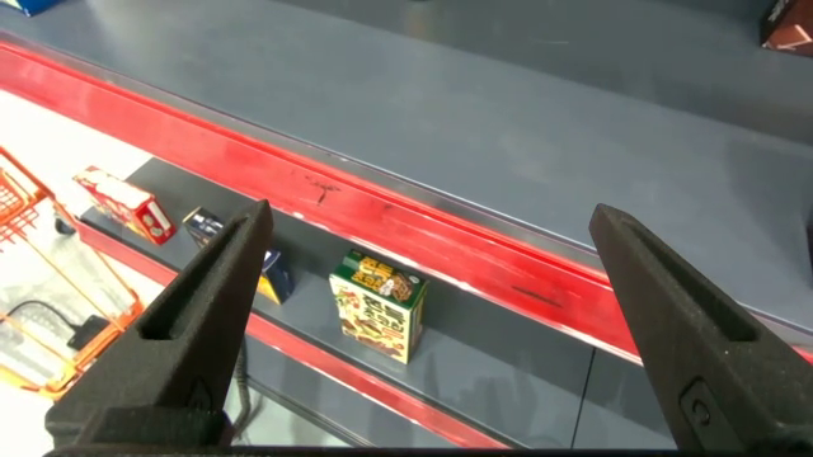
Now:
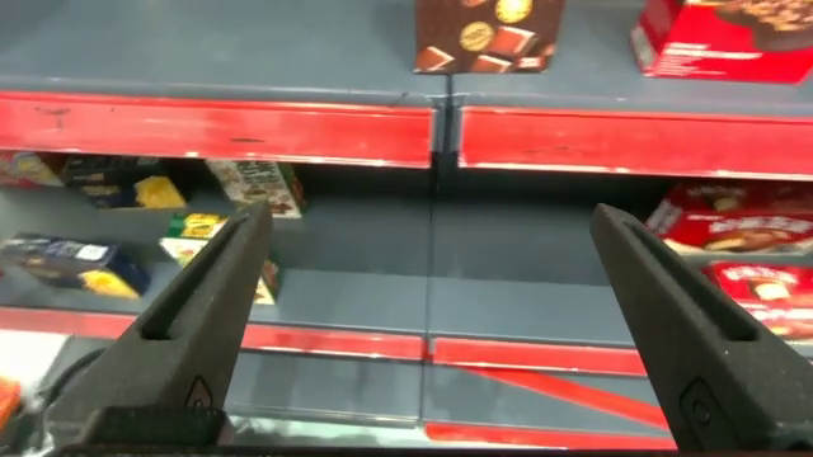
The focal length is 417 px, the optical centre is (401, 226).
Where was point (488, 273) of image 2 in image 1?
[653, 417]
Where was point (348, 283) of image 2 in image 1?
[487, 368]
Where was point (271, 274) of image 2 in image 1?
[415, 335]
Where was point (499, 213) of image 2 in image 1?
hidden
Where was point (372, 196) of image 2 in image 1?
hidden
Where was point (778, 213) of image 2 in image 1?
out of view
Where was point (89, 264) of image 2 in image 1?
hidden
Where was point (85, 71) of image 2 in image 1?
[367, 150]
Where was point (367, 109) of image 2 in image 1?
hidden
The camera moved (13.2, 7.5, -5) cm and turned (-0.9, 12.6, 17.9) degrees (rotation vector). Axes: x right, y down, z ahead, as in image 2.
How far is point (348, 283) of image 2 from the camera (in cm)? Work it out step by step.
Same point in image 1: (487, 368)
Lens distortion: small
With the camera's turn undone = (487, 368) rotated by (0.9, -12.6, -17.9) degrees = (432, 338)
Parallax in x = 432 − 348 = 84 px
Pixels from centre = 432 − 401 = 31 px
Depth = (focal length × move right − pixels from centre × move ahead) / parallax = (417 × 13.2 − 31 × (-5)) / 84 = (5504.4 − (-155)) / 84 = 5659.4 / 84 = 67.4 cm
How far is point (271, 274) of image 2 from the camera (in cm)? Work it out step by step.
Same point in image 1: (415, 335)
Lens distortion: small
With the camera's turn undone = (415, 335) rotated by (0.9, -12.6, -17.9) degrees = (356, 334)
Parallax in x = 356 − 271 = 85 px
Pixels from centre = 356 − 401 = -45 px
Depth = (focal length × move right − pixels from centre × move ahead) / parallax = (417 × 13.2 − (-45) × (-5)) / 85 = (5504.4 − 225) / 85 = 5279.4 / 85 = 62.1 cm
